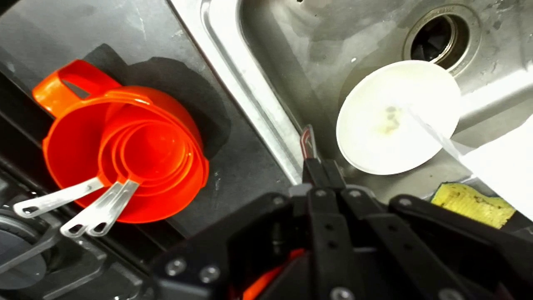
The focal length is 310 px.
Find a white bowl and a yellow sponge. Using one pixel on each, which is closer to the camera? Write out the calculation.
White bowl: at (391, 125), depth ≈ 47.1 cm
Yellow sponge: at (474, 204), depth ≈ 40.7 cm
Depths: 40.7 < 47.1
Closer: yellow sponge
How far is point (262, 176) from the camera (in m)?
0.405
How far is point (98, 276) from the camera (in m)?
0.349
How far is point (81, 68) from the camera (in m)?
0.279
